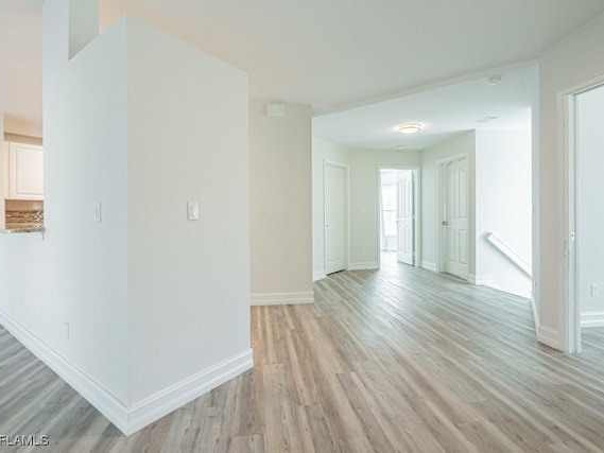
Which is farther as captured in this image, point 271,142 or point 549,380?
point 271,142

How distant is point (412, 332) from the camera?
3.41m

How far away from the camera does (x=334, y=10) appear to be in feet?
8.28

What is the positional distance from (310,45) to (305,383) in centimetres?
271

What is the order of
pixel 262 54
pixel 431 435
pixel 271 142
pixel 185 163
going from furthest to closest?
pixel 271 142
pixel 262 54
pixel 185 163
pixel 431 435

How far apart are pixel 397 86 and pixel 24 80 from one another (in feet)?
13.1

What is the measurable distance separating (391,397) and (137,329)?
1.55 m

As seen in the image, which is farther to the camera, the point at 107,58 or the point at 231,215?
the point at 231,215

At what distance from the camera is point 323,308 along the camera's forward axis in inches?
174

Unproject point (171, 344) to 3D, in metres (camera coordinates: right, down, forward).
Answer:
(-0.76, 0.69, 2.11)

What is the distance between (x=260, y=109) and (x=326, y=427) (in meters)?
3.77

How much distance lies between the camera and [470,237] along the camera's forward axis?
6003 millimetres

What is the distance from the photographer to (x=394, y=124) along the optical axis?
18.4 ft

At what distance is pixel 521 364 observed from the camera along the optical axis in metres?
2.65

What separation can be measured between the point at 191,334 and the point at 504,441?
1.82m

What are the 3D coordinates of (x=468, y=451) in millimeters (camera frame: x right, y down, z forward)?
(800, 1079, 1677)

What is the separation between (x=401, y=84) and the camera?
3.96 m

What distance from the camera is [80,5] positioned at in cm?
236

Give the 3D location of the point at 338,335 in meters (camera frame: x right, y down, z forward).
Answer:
(0.35, 1.04, 3.36)

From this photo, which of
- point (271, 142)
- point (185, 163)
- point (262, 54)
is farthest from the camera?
point (271, 142)

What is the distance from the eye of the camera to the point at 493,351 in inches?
115

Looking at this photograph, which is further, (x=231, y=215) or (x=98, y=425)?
(x=231, y=215)

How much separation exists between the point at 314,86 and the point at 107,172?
8.89 ft
